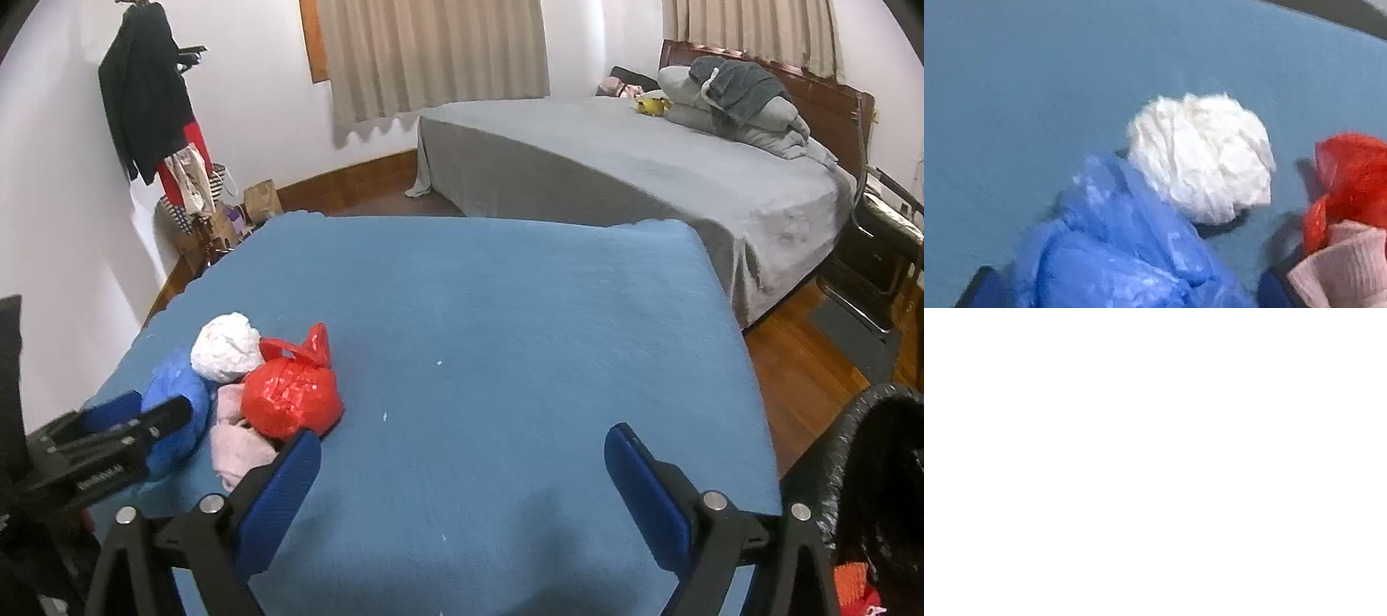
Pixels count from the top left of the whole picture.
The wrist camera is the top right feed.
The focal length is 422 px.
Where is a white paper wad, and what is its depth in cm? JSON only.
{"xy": [1200, 157], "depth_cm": 13.9}
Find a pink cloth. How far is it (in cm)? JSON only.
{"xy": [1367, 287], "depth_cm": 11.6}
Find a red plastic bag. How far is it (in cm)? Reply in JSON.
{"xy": [1381, 213], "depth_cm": 13.0}
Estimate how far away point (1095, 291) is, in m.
0.10
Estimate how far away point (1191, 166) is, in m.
0.14
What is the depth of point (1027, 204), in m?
0.17
